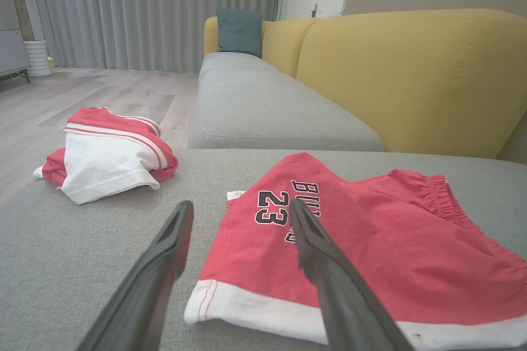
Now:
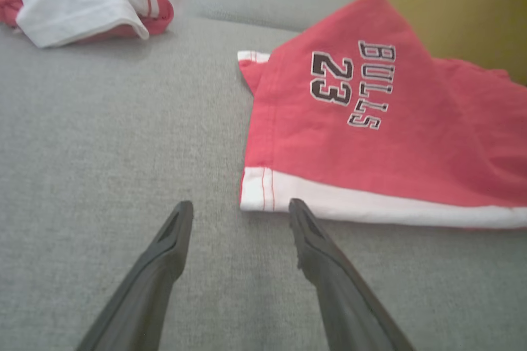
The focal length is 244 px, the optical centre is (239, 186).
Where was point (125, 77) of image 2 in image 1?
[141, 227]
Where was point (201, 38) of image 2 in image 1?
[200, 176]
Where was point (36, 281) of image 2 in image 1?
out of view
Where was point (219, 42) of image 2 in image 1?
[214, 179]
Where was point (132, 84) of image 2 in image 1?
[147, 233]
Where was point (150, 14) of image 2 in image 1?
[160, 168]
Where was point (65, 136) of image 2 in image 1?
[97, 289]
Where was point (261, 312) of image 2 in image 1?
out of view
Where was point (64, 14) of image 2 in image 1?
[98, 181]
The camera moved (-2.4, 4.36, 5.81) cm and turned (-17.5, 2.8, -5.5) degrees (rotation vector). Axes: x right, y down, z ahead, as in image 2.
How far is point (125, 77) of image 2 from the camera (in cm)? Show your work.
Match in image 1: (141, 227)
Lens distortion: small
With the camera's turn undone = (141, 227) rotated by (17.5, -2.8, 5.5) degrees = (127, 142)
Shift in y = 142 − 77 = 65 px
Pixels from centre = 142 − 186 = -44 px
Depth = (focal length × move down − pixels from centre × move ahead) / shift = (244 × 4.36 − (-44) × 5.81) / 65 = (1063.84 − (-255.64)) / 65 = 1319.48 / 65 = 20.3 cm
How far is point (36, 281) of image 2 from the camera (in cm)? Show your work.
Match in image 1: out of view, so can't triangulate
Estimated depth ≈ 10.7 cm
